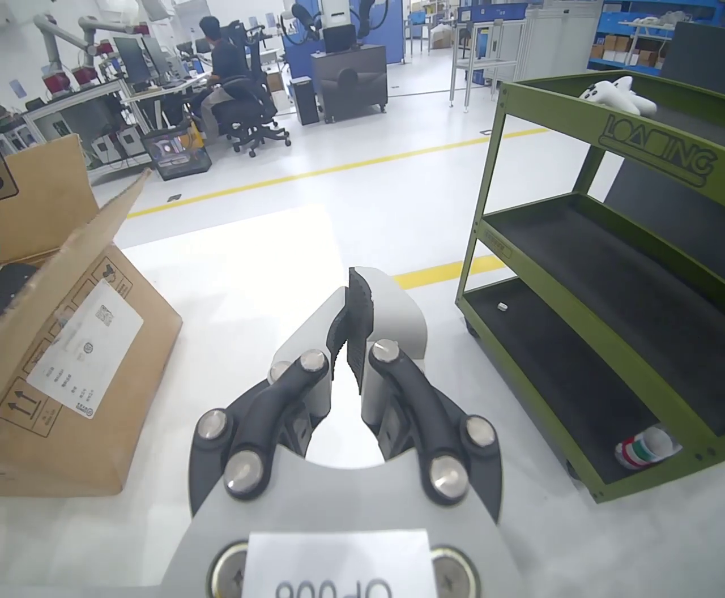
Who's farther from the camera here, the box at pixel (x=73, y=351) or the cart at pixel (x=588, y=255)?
The farther one is the cart.
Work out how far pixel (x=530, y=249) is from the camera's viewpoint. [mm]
Close to 661mm.
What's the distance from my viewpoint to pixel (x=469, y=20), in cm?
Estimated at 249cm.
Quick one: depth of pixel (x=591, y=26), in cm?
About 235cm from the camera.
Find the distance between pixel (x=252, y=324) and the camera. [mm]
400mm, roughly.
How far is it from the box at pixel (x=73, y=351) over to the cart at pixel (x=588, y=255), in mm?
Best guess: 936mm.
